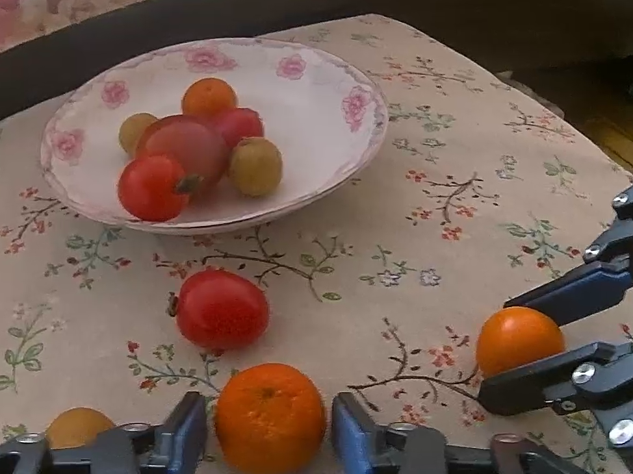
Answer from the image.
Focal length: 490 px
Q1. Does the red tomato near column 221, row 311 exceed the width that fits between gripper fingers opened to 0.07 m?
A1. No.

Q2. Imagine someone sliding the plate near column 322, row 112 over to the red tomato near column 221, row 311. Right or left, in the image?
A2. Left.

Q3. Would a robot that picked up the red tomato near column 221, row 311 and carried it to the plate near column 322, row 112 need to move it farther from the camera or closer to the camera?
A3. Farther.

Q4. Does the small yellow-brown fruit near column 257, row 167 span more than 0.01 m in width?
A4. Yes.

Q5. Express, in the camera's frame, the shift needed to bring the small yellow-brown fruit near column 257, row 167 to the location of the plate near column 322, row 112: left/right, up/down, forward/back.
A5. 0.036 m to the right, then 0.049 m up, then 0.052 m forward.

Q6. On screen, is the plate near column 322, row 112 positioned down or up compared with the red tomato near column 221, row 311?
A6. Up.

